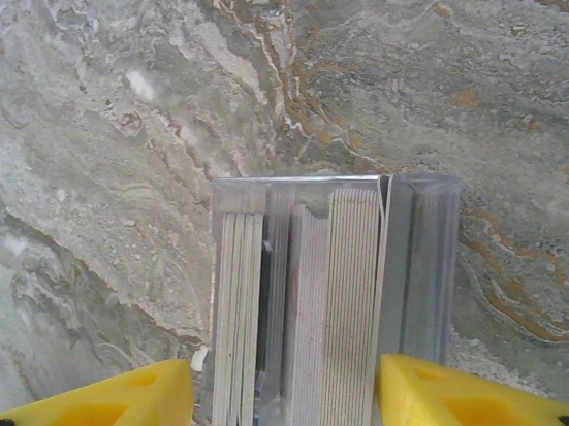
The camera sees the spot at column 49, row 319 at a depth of 31 centimetres.
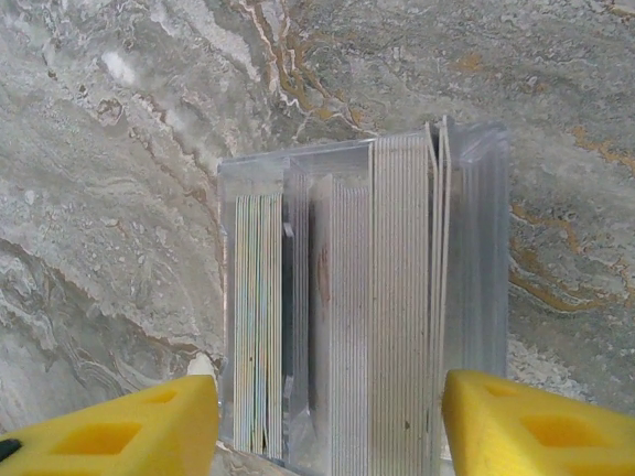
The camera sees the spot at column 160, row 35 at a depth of 23 centimetres.
